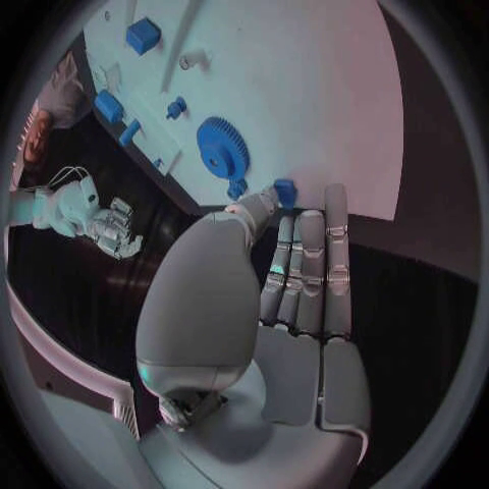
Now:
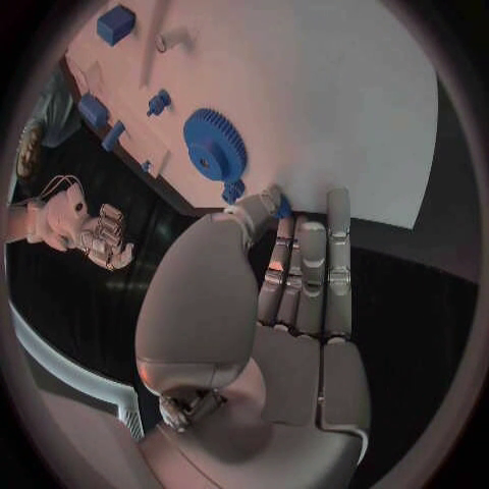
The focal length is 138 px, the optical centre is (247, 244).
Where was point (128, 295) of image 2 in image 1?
[129, 293]
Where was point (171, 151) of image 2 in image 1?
[183, 151]
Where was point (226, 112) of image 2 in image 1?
[233, 122]
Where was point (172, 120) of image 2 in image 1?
[187, 124]
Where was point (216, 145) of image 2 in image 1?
[224, 148]
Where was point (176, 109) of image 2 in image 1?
[191, 115]
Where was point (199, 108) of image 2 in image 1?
[211, 116]
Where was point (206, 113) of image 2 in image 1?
[217, 121]
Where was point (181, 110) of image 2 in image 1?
[196, 117]
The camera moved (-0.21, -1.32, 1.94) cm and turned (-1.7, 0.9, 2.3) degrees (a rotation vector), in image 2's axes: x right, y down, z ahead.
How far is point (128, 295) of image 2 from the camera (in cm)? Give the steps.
Same point in image 1: (129, 293)
Lens distortion: too large to triangulate
Estimated depth ≈ 101.1 cm
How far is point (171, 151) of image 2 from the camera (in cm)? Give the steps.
Same point in image 1: (183, 151)
Lens distortion: too large to triangulate
Estimated depth ≈ 15.6 cm
